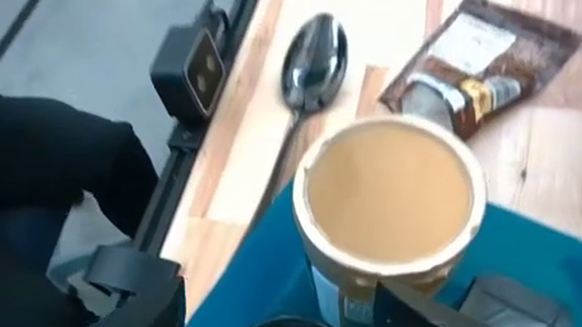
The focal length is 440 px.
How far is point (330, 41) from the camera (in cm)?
28.6
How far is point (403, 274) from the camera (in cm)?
12.4
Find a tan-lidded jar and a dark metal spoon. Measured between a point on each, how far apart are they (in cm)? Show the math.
Tan-lidded jar: at (389, 193), depth ≈ 13.6 cm
Dark metal spoon: at (316, 56), depth ≈ 28.7 cm
Offset across the image ≈ 10.0 cm
Depth offset = 28.7 - 13.6 = 15.1 cm
Distance = √(offset across the image² + depth offset²) = √(10.0² + 15.1²) = 18.1 cm
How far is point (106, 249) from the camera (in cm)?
27.3
